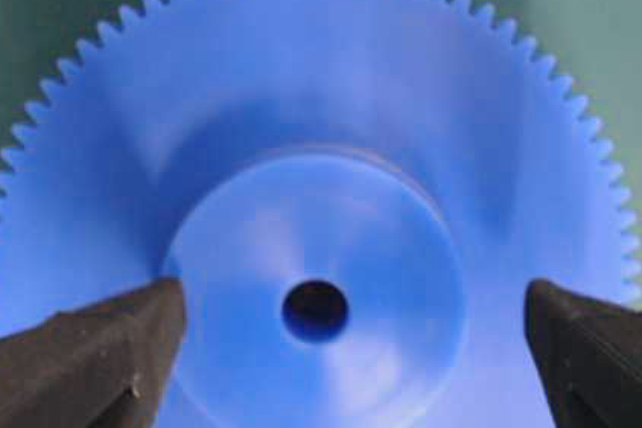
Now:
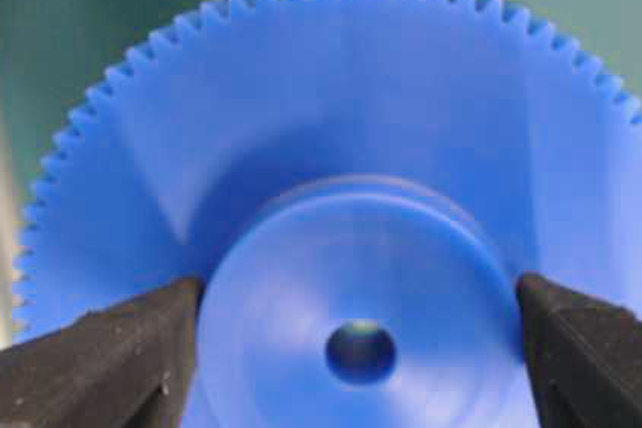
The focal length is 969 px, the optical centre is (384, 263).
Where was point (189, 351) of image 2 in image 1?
moved
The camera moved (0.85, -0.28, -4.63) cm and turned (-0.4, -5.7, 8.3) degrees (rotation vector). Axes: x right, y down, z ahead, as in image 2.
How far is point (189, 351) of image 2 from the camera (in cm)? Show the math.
In image 1: it moved, so can't triangulate
Depth ≈ 15.5 cm
